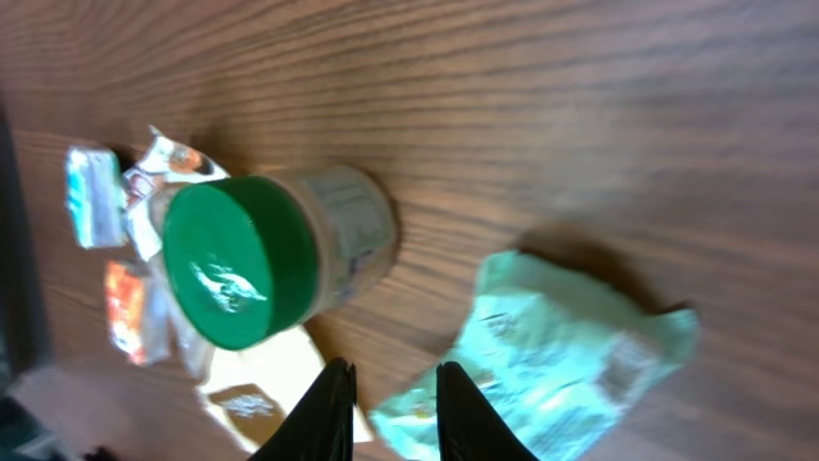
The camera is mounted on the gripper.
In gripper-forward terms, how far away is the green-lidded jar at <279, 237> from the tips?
~5.9 cm
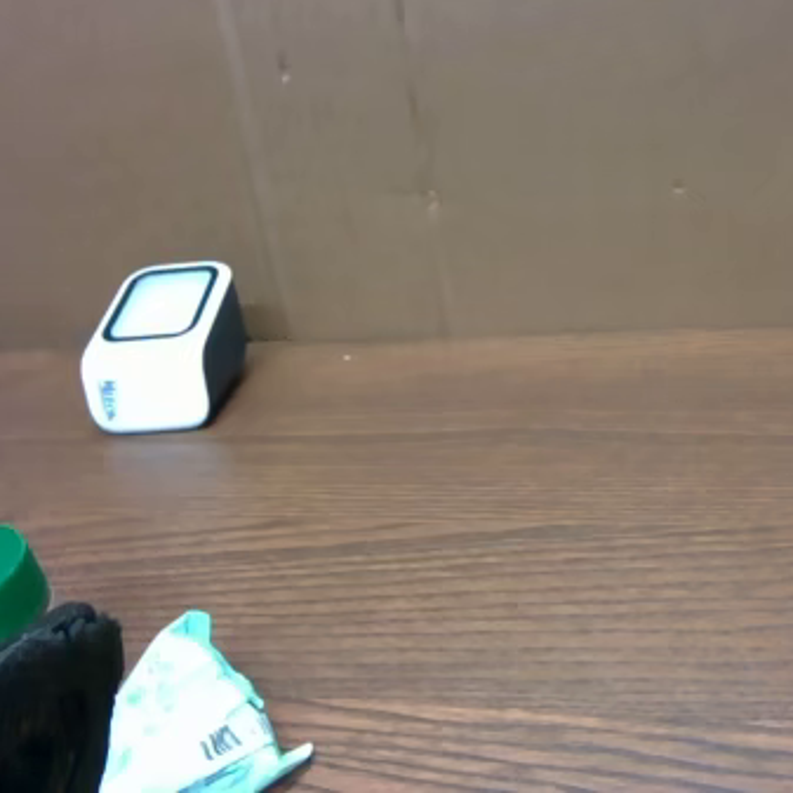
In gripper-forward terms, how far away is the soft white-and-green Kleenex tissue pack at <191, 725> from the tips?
~12.5 cm
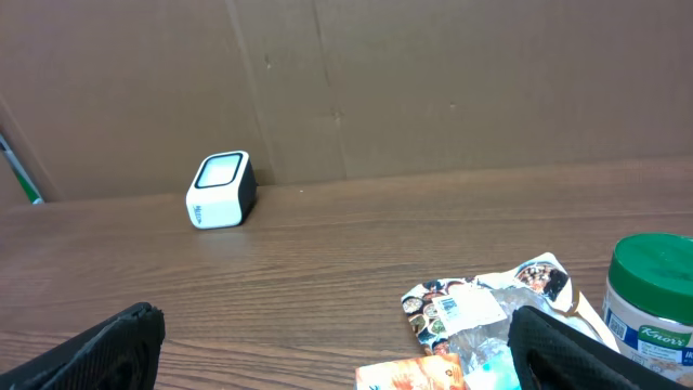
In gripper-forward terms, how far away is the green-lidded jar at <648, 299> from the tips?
~10.2 cm
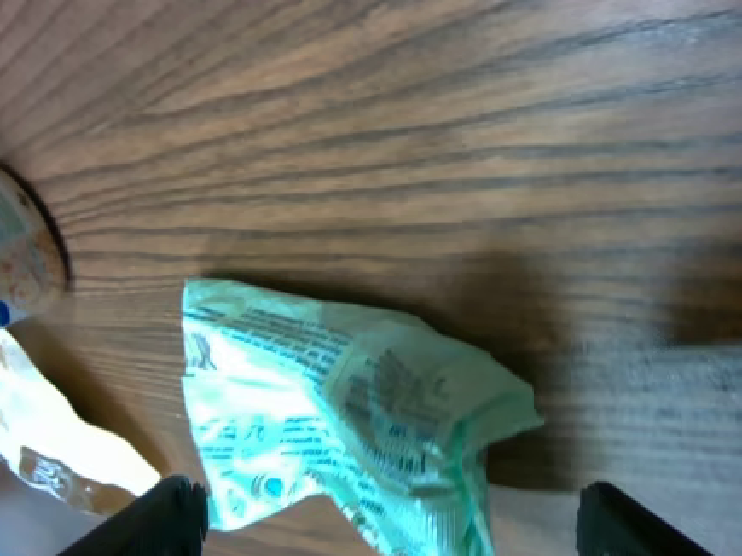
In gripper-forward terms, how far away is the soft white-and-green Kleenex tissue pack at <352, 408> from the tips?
~2.4 cm
